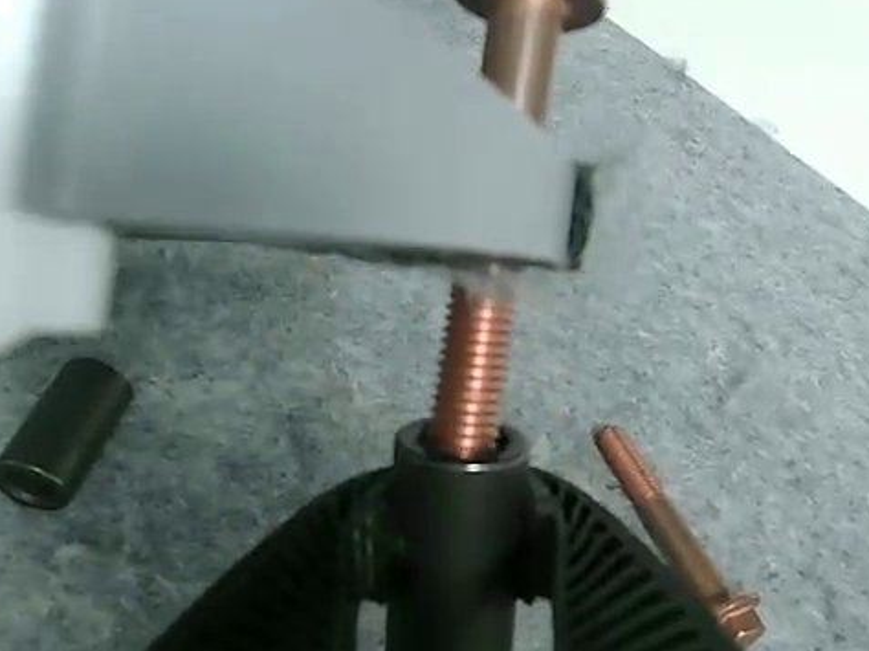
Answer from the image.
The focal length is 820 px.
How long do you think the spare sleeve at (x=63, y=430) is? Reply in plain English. The maximum extent of the spare sleeve at (x=63, y=430) is roughly 3.8 cm.
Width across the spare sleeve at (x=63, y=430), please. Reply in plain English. To grasp the spare sleeve at (x=63, y=430), the gripper must open about 1.8 cm.
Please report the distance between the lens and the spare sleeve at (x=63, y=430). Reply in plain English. In this image, the depth of the spare sleeve at (x=63, y=430) is roughly 19.1 cm.
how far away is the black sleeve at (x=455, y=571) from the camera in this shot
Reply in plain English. The camera sees the black sleeve at (x=455, y=571) at a depth of 11.4 cm.
